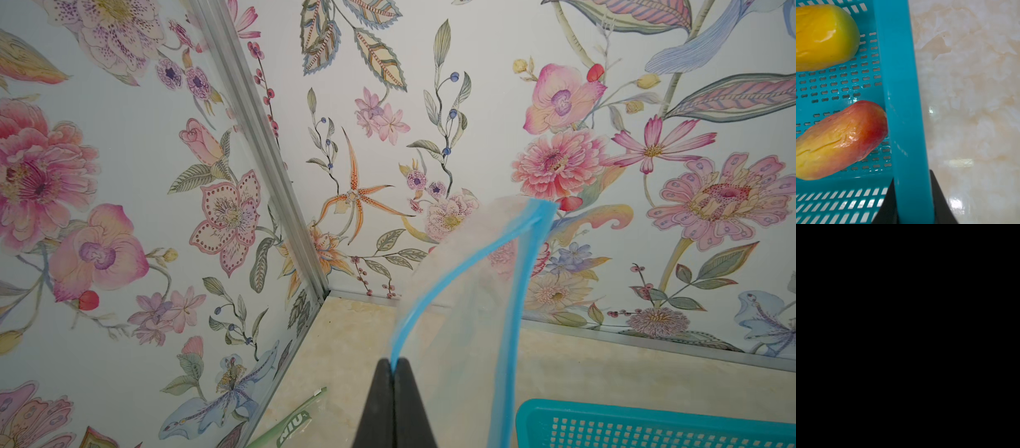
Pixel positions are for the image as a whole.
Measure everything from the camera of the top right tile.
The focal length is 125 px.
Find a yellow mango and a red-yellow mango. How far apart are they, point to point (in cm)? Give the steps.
Yellow mango: pixel (802, 37), depth: about 11.4 cm
Red-yellow mango: pixel (835, 141), depth: about 10.5 cm
Difference across the image: about 9.3 cm
Depth difference = 11.4 - 10.5 = 0.9 cm
Total distance = sqrt(difference across the image^2 + depth difference^2) = sqrt(9.3^2 + 0.9^2) = 9.3 cm
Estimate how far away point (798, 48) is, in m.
0.12
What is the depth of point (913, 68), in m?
0.05
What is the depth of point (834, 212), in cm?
12.6
